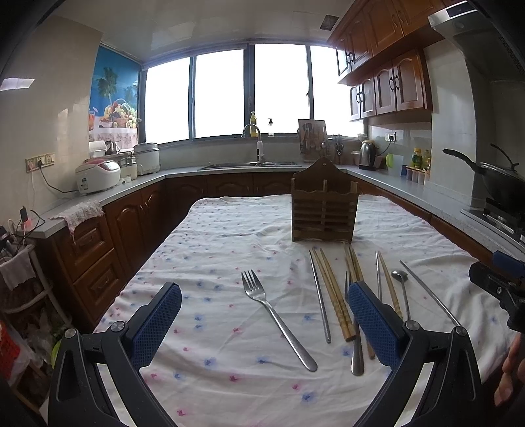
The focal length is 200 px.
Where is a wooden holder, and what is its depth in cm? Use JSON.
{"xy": [325, 194], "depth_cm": 40.9}
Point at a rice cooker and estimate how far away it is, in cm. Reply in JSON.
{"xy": [146, 151], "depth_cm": 153.5}
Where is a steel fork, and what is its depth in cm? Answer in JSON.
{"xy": [254, 289], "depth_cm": 29.8}
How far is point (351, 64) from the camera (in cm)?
122.8
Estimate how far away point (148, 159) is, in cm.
156.0
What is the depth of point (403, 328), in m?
0.060
